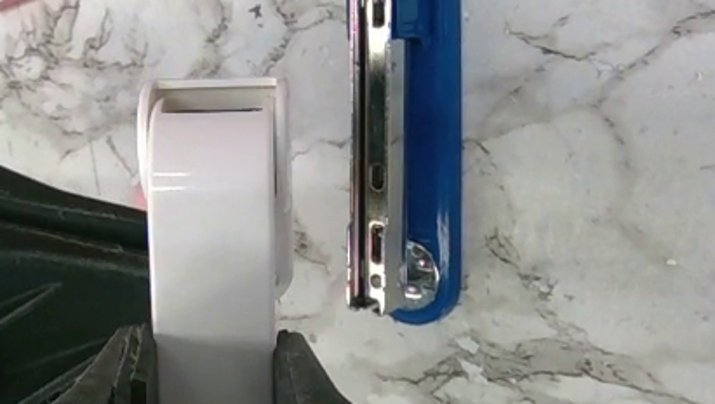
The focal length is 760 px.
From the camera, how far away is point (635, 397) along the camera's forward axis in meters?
0.260

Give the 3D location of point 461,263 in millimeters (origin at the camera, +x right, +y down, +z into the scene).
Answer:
(37, 23, 285)

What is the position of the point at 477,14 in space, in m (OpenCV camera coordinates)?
(0.039, -0.062, 0.265)

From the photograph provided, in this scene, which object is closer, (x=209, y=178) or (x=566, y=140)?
(x=209, y=178)

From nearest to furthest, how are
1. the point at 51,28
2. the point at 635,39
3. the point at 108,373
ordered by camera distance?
the point at 108,373
the point at 635,39
the point at 51,28

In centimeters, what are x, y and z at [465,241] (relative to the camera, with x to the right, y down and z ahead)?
(3.8, 1.5, 28.3)

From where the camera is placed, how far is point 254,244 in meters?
0.128

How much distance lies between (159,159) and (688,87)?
169 mm

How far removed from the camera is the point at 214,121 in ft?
0.428

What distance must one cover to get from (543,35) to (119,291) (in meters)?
0.159

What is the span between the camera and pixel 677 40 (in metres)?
0.234

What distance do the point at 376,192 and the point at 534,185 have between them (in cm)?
5.3

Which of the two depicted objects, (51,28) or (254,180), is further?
(51,28)

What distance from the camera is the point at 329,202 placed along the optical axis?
31.3cm

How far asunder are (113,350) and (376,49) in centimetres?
15.9

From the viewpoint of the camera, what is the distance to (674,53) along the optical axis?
0.236m

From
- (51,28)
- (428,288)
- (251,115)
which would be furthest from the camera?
(51,28)

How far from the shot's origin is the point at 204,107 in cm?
14.2

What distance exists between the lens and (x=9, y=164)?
44.3 centimetres

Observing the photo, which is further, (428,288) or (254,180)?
(428,288)

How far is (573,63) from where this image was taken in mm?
251
